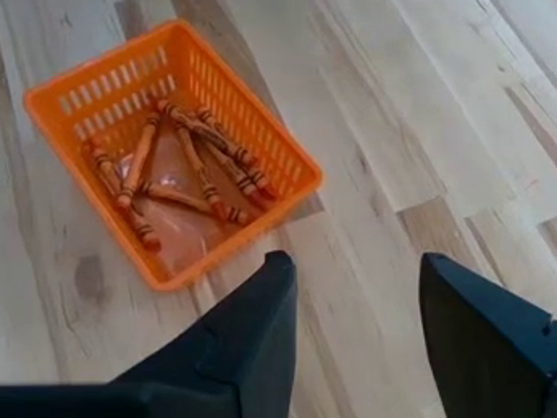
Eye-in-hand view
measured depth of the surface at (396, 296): 13 inches
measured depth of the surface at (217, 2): 17 inches
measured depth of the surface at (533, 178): 15 inches
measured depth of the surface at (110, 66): 13 inches
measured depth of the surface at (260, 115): 13 inches
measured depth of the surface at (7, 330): 12 inches
